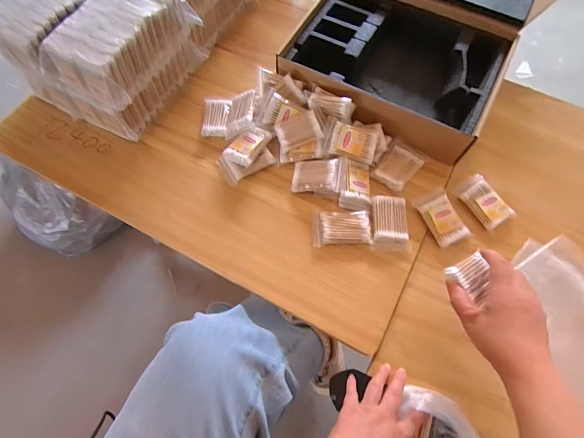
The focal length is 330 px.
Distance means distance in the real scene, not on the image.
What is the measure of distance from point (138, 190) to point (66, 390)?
1278 millimetres

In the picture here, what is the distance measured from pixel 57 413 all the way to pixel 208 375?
4.741ft

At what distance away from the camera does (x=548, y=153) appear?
0.620 metres

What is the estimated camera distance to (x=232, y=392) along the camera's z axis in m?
0.381

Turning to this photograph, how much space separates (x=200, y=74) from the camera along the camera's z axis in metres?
0.692

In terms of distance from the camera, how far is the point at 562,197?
58.5cm

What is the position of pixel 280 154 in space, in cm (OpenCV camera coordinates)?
(-1.9, -11.1, 57.7)

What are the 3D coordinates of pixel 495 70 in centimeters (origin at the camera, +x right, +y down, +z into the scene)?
(36.0, -26.2, 59.1)

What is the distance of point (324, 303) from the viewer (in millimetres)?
495

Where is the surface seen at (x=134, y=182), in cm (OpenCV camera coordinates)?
(-27.1, -6.2, 57.4)

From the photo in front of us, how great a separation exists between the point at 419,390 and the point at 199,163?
49.0cm

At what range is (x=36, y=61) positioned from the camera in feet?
1.690

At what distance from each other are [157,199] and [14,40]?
0.313 metres

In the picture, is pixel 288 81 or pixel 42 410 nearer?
pixel 288 81

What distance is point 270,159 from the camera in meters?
0.581

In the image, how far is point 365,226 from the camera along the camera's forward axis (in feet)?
1.717

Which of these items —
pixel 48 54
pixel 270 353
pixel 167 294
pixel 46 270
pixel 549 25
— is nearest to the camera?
pixel 270 353

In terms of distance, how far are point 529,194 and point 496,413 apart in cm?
37.3

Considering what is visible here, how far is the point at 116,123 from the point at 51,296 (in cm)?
103.2

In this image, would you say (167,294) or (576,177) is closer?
(576,177)

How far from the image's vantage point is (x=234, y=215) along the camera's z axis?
22.33 inches

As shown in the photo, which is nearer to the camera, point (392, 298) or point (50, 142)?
point (392, 298)

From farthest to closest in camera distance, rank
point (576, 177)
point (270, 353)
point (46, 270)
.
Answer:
point (46, 270), point (576, 177), point (270, 353)
